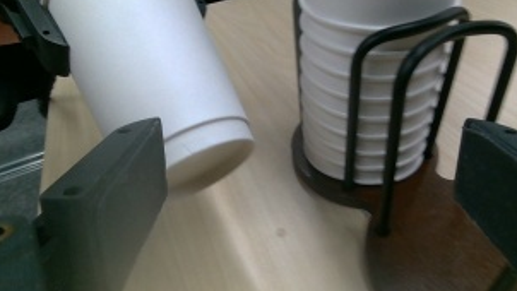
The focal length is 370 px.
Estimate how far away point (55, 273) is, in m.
0.07
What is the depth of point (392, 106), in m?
0.16
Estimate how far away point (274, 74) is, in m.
0.39
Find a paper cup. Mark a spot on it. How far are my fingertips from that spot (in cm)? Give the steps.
Where the fingertips would meet: at (305, 135), depth ≈ 11.2 cm
Paper cup: at (148, 69), depth ≈ 15.5 cm
Ahead = object depth − fingertip depth = 15.5 − 11.2 = 4.3 cm
Right of the fingertips ≈ -6.2 cm
Down from the fingertips ≈ -2.5 cm
Total distance = √(ahead² + right² + down²) = √(4.3² + (-6.2)² + (-2.5)²) = 7.9 cm
